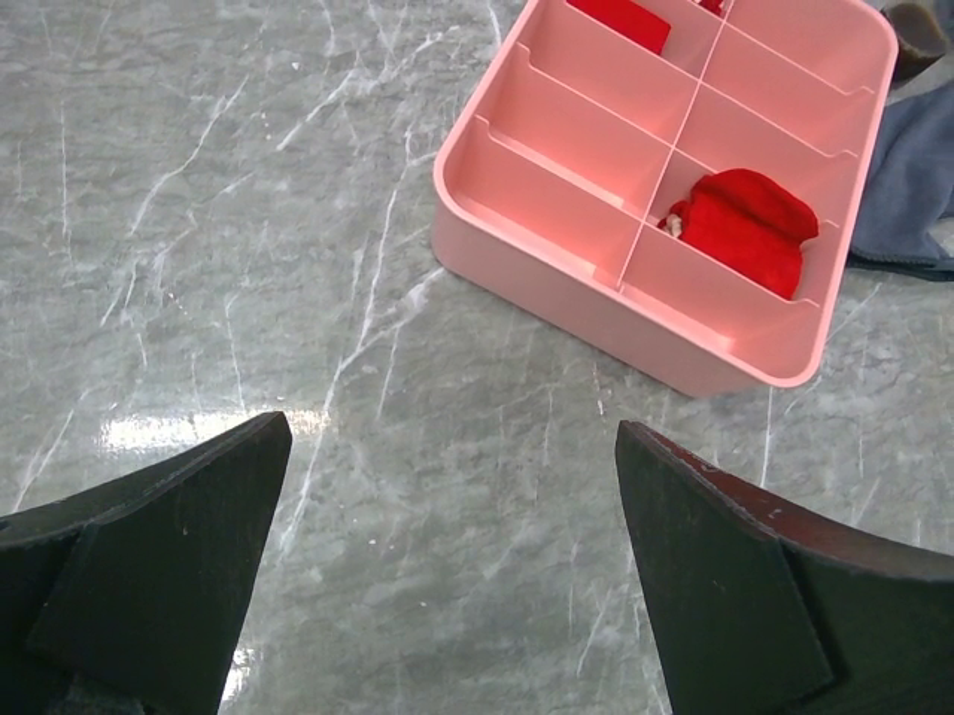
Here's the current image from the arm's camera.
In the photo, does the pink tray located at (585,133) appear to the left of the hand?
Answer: No.
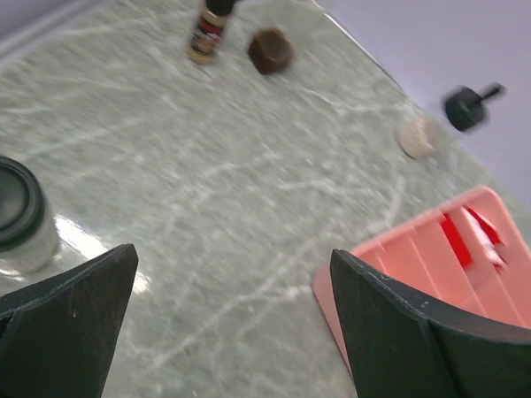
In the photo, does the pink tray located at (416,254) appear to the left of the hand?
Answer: No.
